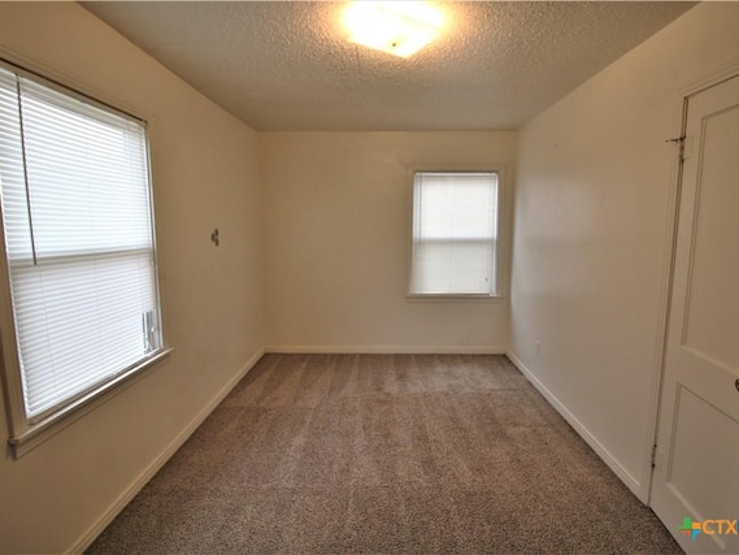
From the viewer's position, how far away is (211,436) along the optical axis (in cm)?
256

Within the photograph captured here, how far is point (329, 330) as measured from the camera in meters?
4.19

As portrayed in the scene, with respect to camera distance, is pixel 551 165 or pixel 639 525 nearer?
pixel 639 525

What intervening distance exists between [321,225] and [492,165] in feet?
6.40

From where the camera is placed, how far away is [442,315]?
13.5 ft

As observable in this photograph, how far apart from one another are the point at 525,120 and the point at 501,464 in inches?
117

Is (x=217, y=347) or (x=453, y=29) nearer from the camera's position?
(x=453, y=29)

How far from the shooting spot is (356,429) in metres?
2.62

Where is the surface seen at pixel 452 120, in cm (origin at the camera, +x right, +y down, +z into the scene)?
(79, -148, 343)

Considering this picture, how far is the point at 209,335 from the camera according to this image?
2.87 metres

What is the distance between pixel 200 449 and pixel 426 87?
2.91 m

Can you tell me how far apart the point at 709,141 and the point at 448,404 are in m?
2.33

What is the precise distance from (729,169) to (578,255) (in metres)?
1.18

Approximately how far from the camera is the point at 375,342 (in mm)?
4183

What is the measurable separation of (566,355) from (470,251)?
160cm

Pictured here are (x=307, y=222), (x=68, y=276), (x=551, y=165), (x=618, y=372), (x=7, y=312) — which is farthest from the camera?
(x=307, y=222)

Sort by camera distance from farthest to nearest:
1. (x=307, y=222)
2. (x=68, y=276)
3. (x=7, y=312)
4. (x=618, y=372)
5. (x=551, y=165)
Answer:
1. (x=307, y=222)
2. (x=551, y=165)
3. (x=618, y=372)
4. (x=68, y=276)
5. (x=7, y=312)

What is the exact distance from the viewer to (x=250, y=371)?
3697mm

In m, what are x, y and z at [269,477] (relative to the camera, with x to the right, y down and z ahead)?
(-0.58, 1.16, 2.12)

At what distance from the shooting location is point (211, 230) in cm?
288

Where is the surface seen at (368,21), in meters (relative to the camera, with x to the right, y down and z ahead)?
(-0.01, -1.22, 1.73)

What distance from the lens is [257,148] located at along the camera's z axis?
392 cm
